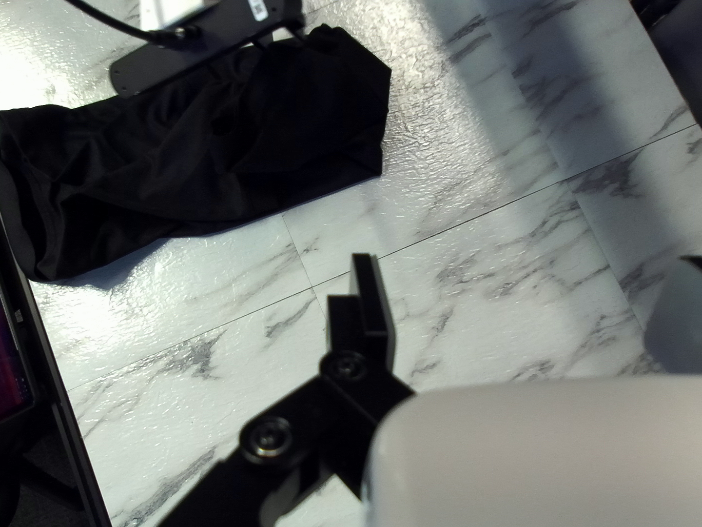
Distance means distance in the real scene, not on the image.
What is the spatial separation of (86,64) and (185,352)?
374 mm

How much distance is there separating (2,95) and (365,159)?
1.495 ft

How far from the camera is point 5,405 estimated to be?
1.826 feet

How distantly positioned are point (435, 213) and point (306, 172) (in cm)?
15.3

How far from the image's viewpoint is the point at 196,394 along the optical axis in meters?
0.561

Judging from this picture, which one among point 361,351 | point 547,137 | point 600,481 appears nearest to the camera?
point 600,481

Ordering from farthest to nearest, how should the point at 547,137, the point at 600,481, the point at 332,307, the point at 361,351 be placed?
the point at 547,137
the point at 332,307
the point at 361,351
the point at 600,481

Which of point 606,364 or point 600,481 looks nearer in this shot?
point 600,481

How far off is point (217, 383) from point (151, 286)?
135 millimetres

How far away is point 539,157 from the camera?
0.599m

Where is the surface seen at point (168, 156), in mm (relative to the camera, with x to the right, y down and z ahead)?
(-205, -120, 562)

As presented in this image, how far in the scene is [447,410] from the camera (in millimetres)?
78

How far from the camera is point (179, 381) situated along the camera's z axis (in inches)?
22.13

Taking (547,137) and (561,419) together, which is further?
(547,137)

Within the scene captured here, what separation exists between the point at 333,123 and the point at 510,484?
0.537m

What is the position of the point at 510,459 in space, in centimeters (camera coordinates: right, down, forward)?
(2.1, 2.6, 7.1)

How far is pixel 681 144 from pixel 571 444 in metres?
0.642

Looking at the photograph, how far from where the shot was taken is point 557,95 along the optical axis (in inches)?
23.93

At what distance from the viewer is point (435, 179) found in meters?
0.595

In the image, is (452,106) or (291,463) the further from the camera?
(452,106)

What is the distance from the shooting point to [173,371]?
1.847 feet

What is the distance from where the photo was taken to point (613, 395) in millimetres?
82

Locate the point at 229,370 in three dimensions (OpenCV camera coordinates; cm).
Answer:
(-13.7, 12.0, 56.5)
